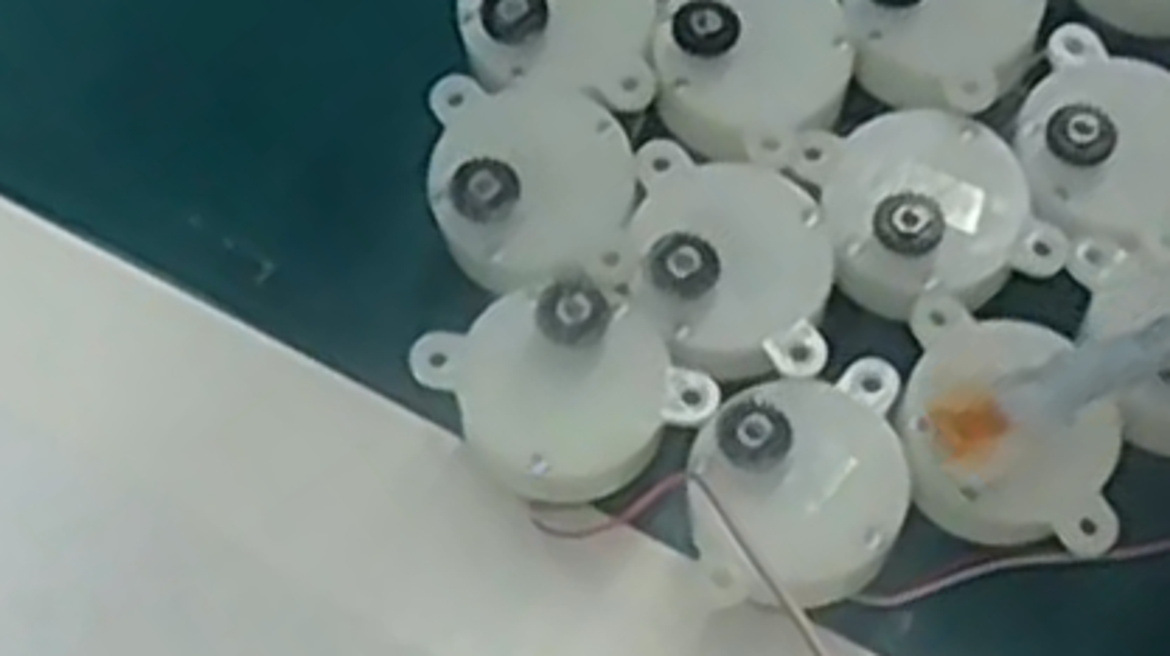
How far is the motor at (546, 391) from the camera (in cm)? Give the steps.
Edge pixels: (492, 301), (638, 477)
Physical span ≈ 3.5 cm
Span in the image = √((638 − 492)² + (477 − 301)²) = 229 px
Focal length ≈ 1820 px
Distance = focal length × physical span / span in the image = 1820 × 3.5 / 229 = 27.8 cm
